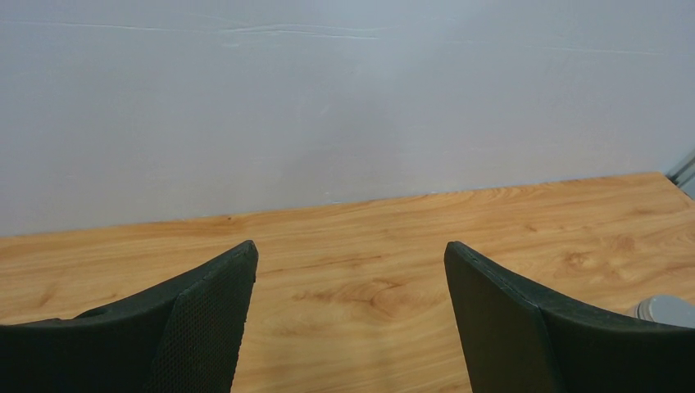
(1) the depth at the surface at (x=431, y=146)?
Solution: approximately 46.9cm
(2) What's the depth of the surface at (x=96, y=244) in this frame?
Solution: approximately 39.5cm
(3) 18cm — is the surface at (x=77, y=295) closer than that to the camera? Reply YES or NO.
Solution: NO
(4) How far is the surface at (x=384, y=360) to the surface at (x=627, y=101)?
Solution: approximately 51.2cm
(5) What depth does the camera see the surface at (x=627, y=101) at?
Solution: approximately 52.0cm
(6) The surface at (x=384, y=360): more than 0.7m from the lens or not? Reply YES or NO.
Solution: NO
